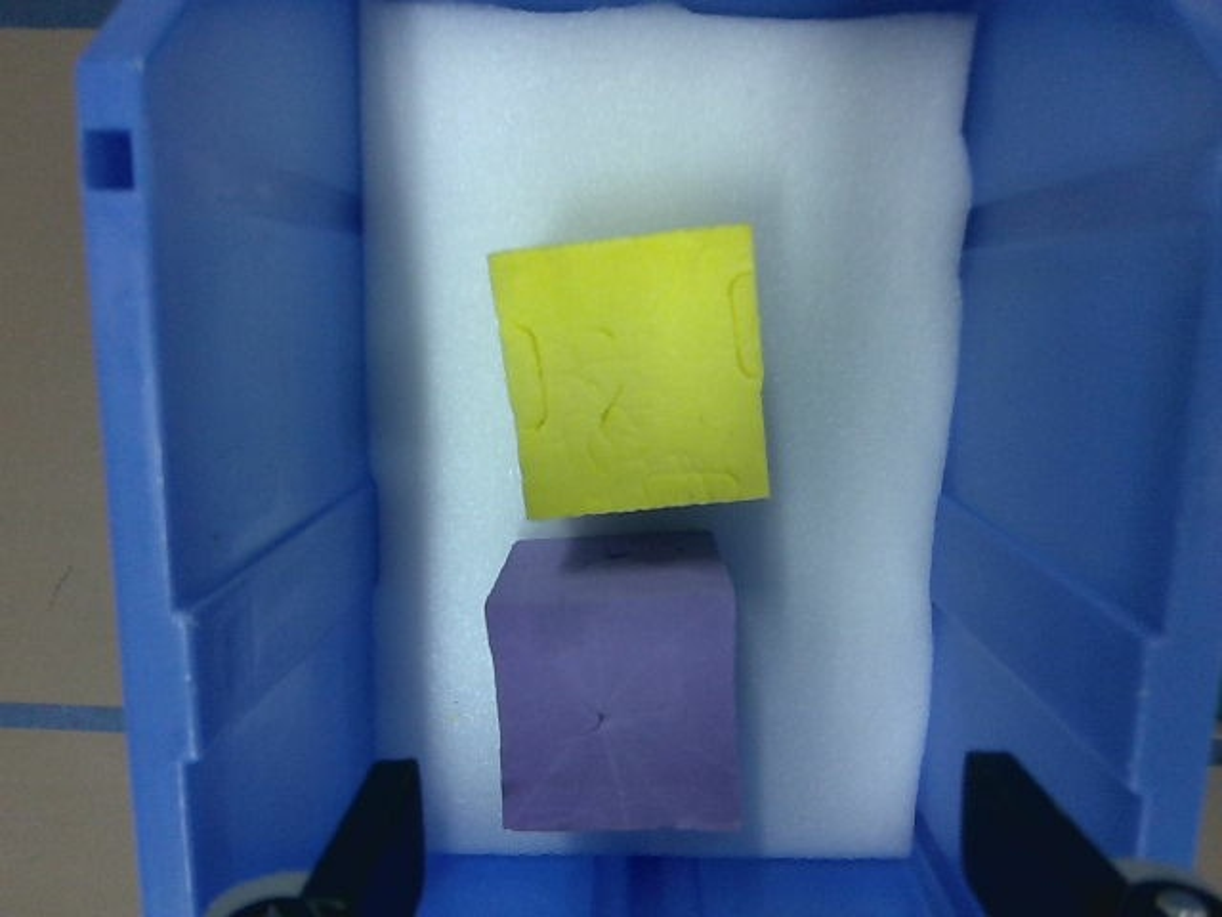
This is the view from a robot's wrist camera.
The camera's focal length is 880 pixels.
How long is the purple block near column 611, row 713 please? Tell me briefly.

About 81 mm.

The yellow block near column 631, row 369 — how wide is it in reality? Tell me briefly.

It measures about 58 mm.

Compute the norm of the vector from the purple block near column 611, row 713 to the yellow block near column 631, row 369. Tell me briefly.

It's about 83 mm.

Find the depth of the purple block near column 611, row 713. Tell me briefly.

Roughly 215 mm from the viewpoint.

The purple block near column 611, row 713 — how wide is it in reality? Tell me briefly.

I'd estimate 57 mm.

